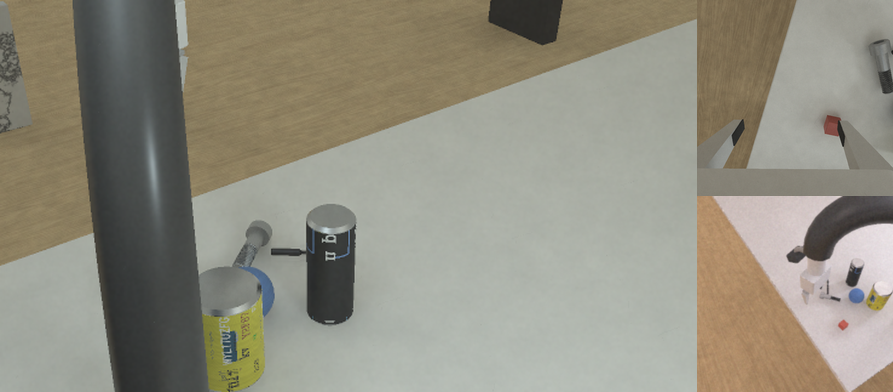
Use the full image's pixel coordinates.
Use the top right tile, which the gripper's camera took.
Along the camera's viewing axis, the cube at [831, 125] is 314 millimeters out.
Measured point to point, the cube at [831, 125] and the bolt at [882, 63] are 134 millimeters apart.
Measured point to point, the spot at pixel [726, 93] and the spot at pixel [724, 88] are 40 millimeters apart.
The vector from the spot at pixel [778, 75] to the spot at pixel [886, 73] has a length of 179 millimeters.
The range from the camera to the bolt at [882, 63] is 267 millimeters.
